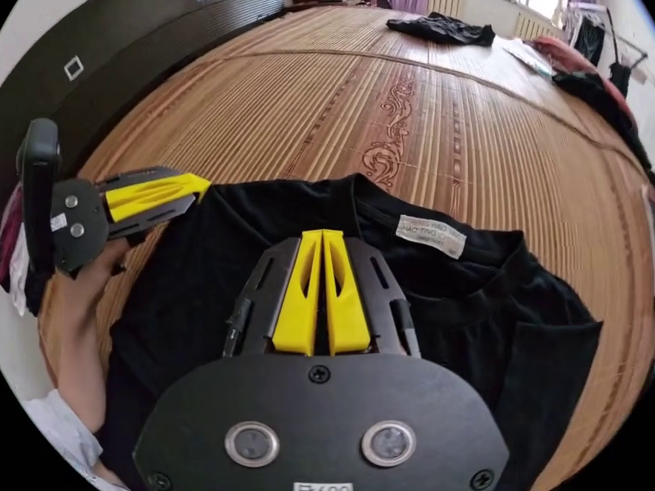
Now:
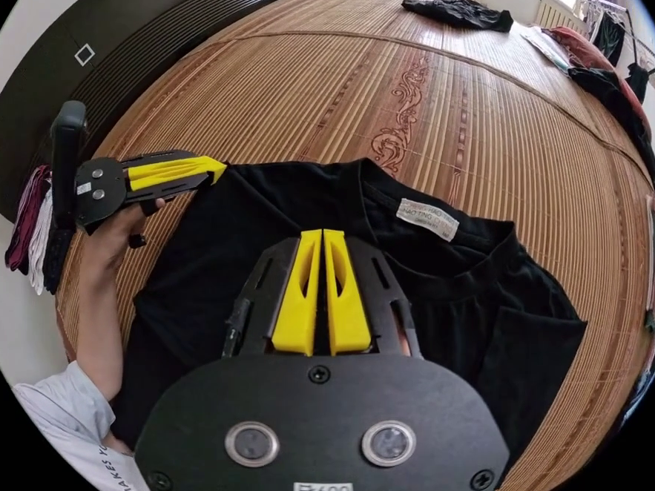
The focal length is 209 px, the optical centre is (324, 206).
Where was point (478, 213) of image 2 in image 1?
[483, 224]
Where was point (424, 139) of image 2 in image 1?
[418, 152]
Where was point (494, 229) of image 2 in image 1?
[502, 241]
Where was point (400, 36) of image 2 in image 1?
[386, 53]
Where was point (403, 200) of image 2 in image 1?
[402, 217]
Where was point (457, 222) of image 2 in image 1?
[464, 237]
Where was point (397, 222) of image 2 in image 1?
[396, 241]
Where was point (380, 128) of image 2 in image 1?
[371, 142]
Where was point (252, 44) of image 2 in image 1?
[239, 64]
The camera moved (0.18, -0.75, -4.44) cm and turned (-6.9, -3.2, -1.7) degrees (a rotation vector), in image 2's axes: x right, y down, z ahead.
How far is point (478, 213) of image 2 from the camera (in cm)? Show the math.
In image 1: (483, 224)
Lens distortion: too large to triangulate
Estimated depth ≈ 34.0 cm
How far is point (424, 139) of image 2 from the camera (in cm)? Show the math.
In image 1: (418, 152)
Lens distortion: too large to triangulate
Estimated depth ≈ 42.3 cm
